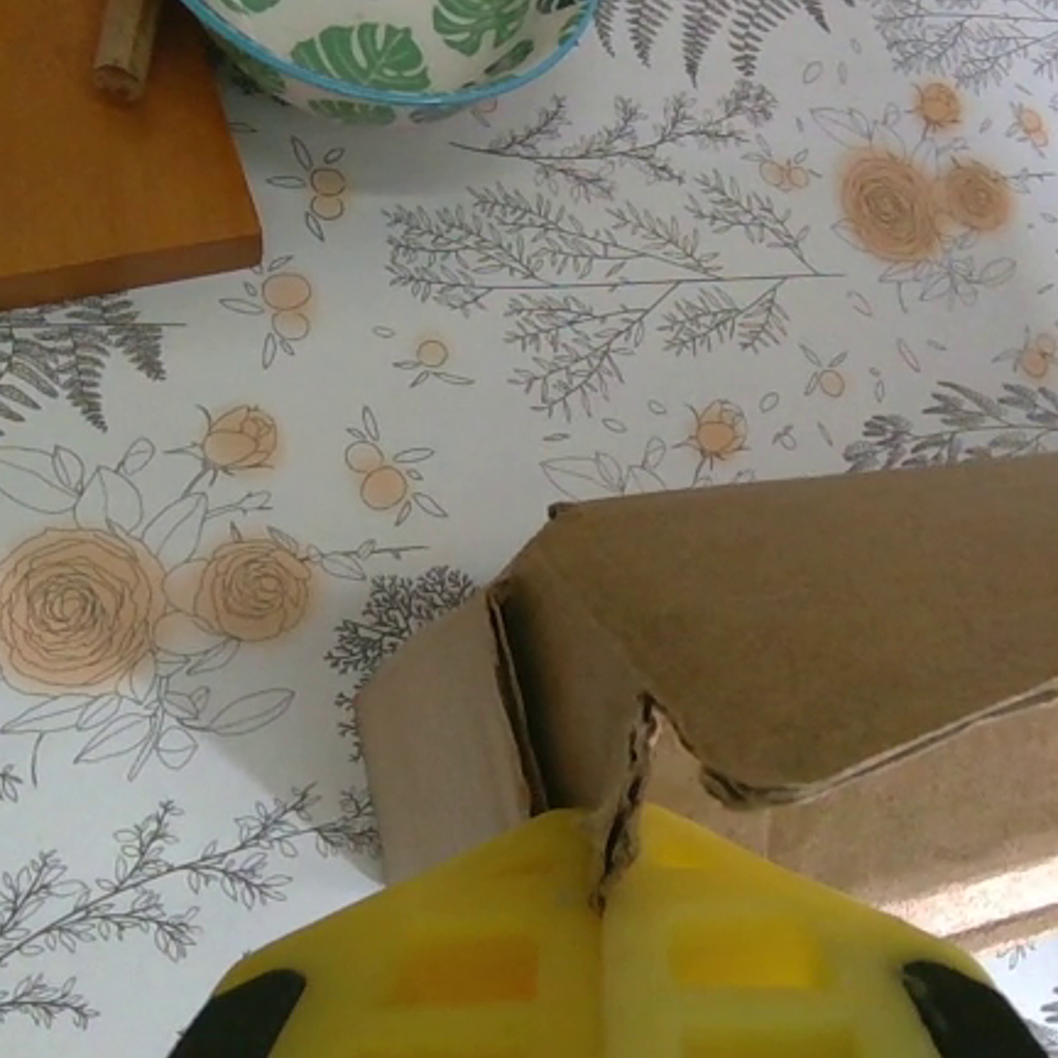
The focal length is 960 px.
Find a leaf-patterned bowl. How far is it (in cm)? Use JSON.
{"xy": [363, 20], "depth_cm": 28.0}
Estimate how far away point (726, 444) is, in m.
0.30
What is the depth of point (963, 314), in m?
0.34
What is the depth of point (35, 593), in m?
0.23
